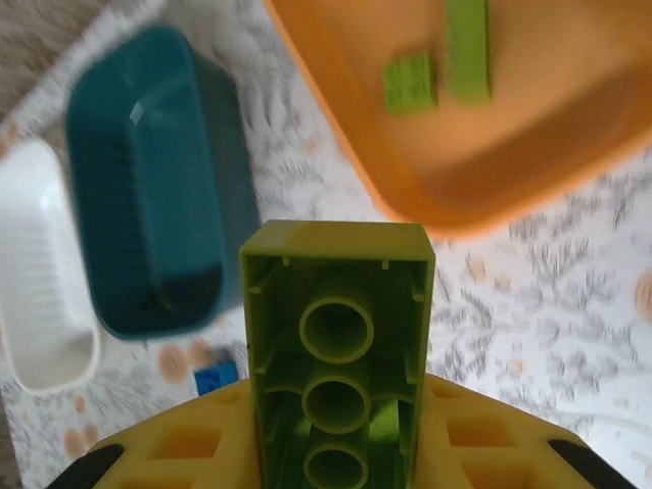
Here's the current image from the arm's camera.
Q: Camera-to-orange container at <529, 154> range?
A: 9.7 inches
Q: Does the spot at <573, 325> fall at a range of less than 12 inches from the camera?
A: Yes
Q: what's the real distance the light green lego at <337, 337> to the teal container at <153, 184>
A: 14.9 inches
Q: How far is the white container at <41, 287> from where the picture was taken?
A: 18.3 inches
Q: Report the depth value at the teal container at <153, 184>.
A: 15.8 inches
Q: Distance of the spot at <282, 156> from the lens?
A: 13.1 inches
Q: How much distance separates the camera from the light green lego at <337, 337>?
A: 2.9 inches
